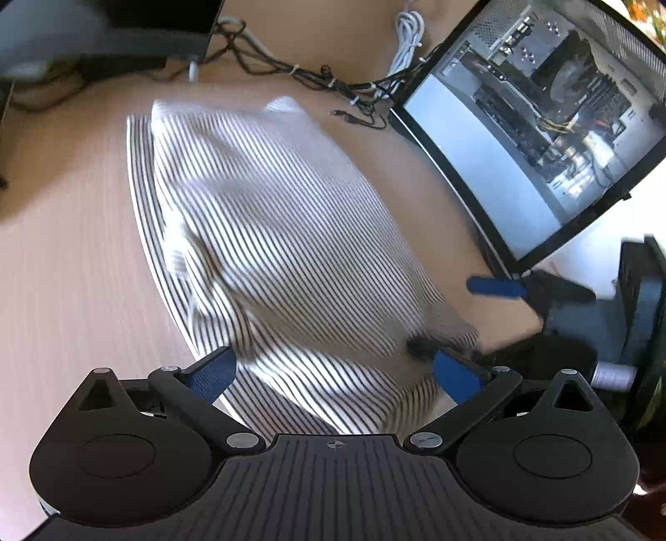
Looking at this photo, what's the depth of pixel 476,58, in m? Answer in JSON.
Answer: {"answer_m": 0.378}
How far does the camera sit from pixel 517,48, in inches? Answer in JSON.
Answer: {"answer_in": 11.7}
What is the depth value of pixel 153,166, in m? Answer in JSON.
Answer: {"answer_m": 0.174}
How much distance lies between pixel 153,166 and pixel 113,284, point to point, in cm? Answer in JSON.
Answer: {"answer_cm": 8.4}
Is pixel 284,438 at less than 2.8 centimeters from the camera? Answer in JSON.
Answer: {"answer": false}
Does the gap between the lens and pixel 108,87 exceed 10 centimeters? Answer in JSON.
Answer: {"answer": true}
